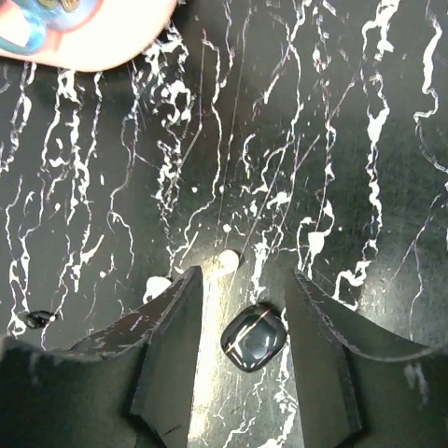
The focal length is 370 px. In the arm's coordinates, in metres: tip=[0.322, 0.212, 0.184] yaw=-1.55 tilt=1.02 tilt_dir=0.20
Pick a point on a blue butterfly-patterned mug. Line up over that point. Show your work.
Blue butterfly-patterned mug: at (43, 14)
Where the gripper would land: (301, 274)
Offset right in the image: about -0.212 m
Offset up in the image: about 0.233 m
Image right, in the arm's axes = (cos(yaw), sin(yaw)) = (cos(-1.55), sin(-1.55)) = (0.021, -1.000)
Image up, in the arm's axes = (-sin(yaw), cos(yaw)) = (1.000, 0.021)
Move = offset right * image right + offset up * image up = -0.212 * (0.021, -1.000) + 0.233 * (1.000, 0.021) = (0.229, 0.217) m
New position = tip + move = (0.322, 0.212) + (0.229, 0.217) = (0.551, 0.429) m
Distance to move = sqrt(0.229^2 + 0.217^2) = 0.315 m
Lined up before the move (within 0.02 m)? 0.315 >= 0.02, so no
